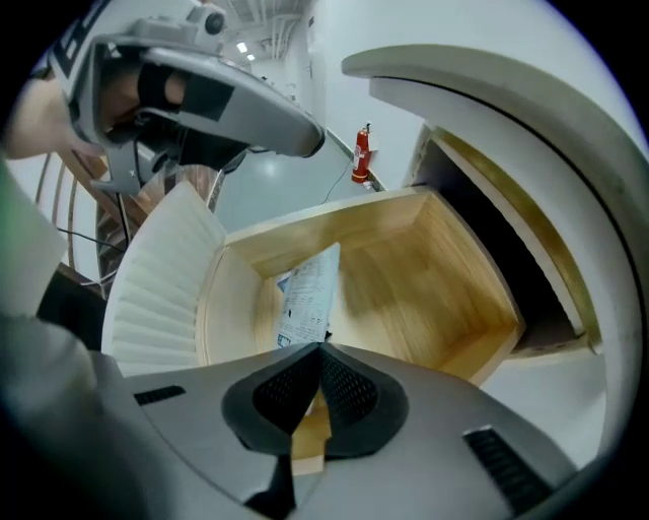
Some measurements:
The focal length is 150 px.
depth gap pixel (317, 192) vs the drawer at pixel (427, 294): 99.0 cm.
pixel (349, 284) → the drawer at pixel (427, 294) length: 12.7 cm.
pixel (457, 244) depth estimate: 16.2 cm.
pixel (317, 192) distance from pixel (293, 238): 118.5 cm.
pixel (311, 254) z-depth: 22.4 cm.
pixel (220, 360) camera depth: 11.1 cm.
